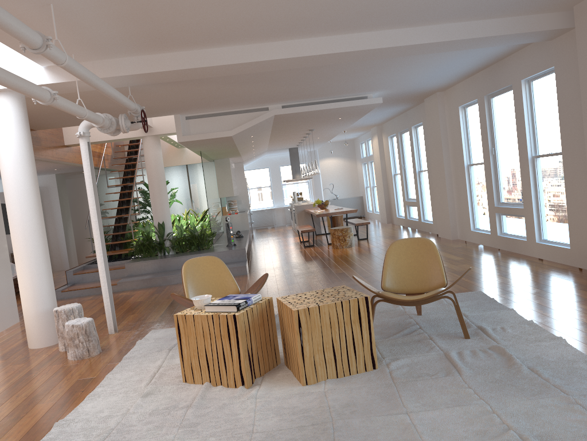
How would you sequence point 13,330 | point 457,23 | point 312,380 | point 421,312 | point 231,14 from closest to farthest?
point 312,380
point 231,14
point 421,312
point 457,23
point 13,330

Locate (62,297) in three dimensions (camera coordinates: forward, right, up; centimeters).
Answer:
(814, -369, -123)

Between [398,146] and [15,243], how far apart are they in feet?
30.7

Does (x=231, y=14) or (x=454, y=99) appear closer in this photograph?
(x=231, y=14)

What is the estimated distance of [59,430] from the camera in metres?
3.14

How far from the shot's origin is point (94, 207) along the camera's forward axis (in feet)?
17.6

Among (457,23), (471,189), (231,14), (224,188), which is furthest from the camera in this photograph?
(224,188)

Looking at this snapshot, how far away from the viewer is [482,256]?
7304 mm

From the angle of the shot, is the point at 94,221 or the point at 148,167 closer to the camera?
the point at 94,221

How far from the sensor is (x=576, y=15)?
517 cm

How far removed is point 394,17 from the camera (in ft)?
15.9

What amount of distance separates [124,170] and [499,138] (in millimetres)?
7974

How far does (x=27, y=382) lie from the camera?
13.7ft

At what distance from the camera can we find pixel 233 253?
8.88 meters

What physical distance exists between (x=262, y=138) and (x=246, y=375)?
8145mm

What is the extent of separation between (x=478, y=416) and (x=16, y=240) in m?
4.60

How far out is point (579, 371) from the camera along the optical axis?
121 inches

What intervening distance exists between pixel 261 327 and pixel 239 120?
5.35 metres

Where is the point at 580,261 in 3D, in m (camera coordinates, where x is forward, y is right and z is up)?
(5.81, 3.29, -0.47)

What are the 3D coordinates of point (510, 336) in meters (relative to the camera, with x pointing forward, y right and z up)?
(3.84, 1.64, -0.88)

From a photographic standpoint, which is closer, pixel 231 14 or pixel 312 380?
pixel 312 380

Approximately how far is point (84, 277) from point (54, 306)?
11.7 ft

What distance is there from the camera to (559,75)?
5771 millimetres
